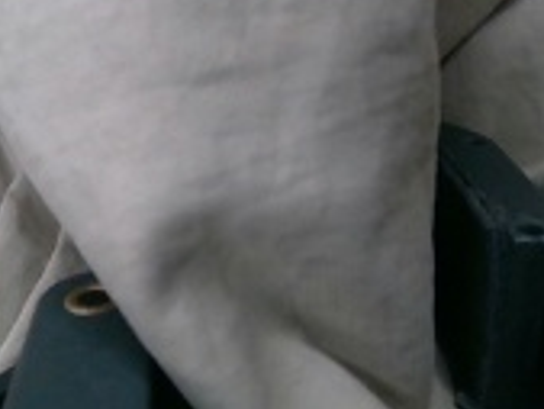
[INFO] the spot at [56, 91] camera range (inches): 2.7
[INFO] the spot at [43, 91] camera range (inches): 2.7
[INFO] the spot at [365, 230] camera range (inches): 2.8
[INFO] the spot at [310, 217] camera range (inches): 2.7
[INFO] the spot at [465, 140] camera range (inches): 3.7
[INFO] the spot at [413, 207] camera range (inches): 3.0
